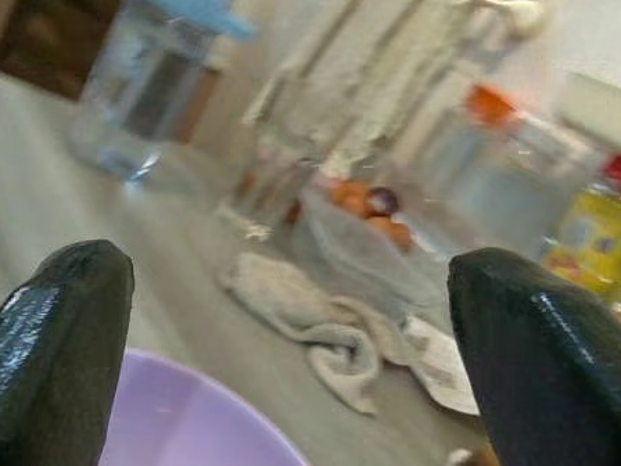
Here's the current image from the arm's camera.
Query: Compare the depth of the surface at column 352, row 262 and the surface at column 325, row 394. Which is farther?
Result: surface at column 352, row 262
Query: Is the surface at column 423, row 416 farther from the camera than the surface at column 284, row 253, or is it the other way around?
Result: surface at column 284, row 253
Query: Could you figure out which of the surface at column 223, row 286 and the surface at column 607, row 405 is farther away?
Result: surface at column 223, row 286
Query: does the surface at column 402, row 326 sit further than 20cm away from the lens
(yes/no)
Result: Yes.
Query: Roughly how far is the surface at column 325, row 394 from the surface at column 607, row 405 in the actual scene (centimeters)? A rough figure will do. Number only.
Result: 32
